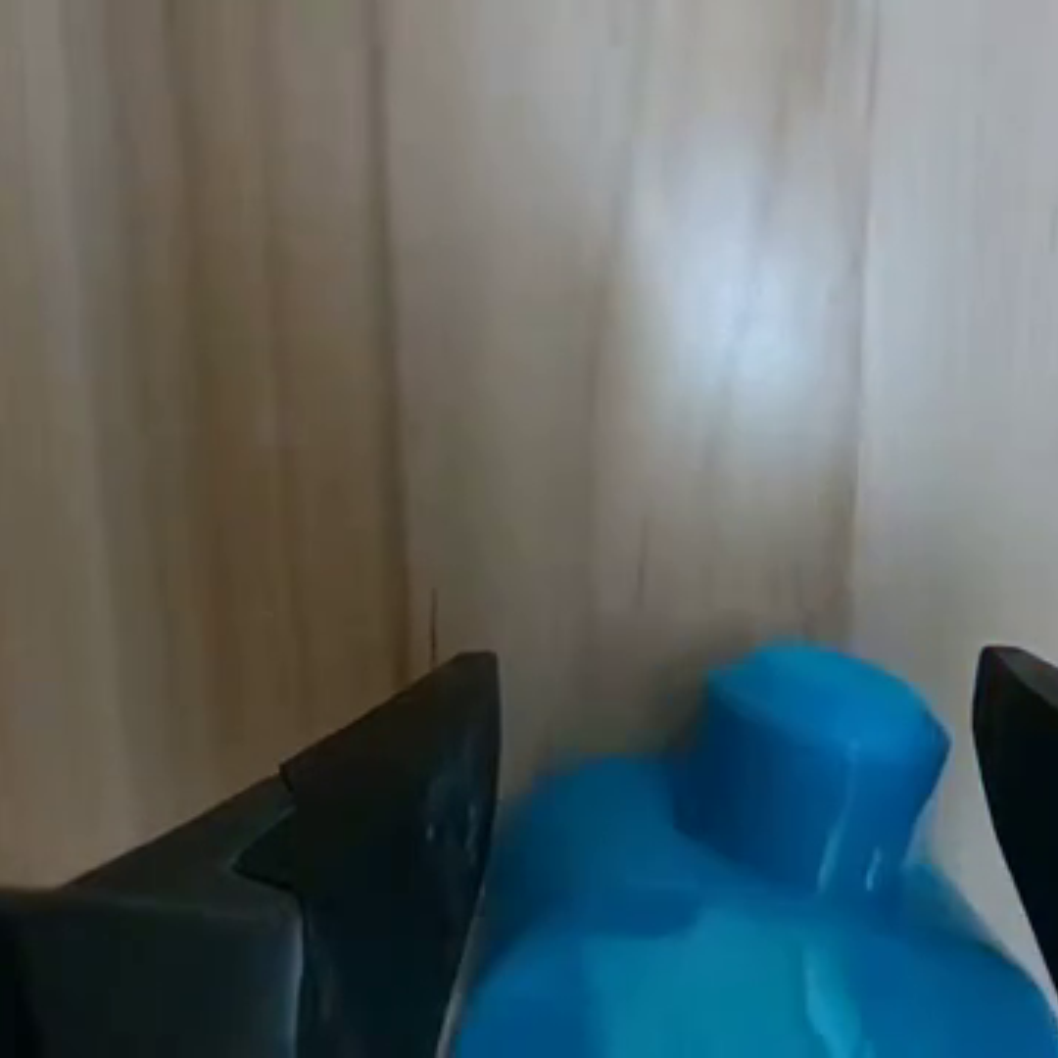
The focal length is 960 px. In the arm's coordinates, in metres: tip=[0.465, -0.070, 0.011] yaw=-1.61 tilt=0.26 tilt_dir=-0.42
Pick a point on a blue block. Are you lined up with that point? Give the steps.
Blue block: pixel (759, 839)
Spot straight below the gripper: (732, 697)
Gap right in the picture: about 0.000 m
Gap up in the picture: about -0.012 m
Picture right, in the arm's axes = (cos(yaw), sin(yaw)) = (cos(-1.61), sin(-1.61)) = (-0.039, -0.999)
Picture up, in the arm's axes = (-sin(yaw), cos(yaw)) = (0.999, -0.039)
Move = gap right * picture right + gap up * picture up = 0.000 * (-0.039, -0.999) + (-0.012) * (0.999, -0.039) = (-0.012, 0.000) m
Goal = tip + move = (0.465, -0.070) + (-0.012, 0.000) = (0.453, -0.070) m
Distance to move = sqrt((-0.012)^2 + 0.000^2) = 0.012 m
Lined up (within 0.02 m)? 0.012 < 0.02, so yes
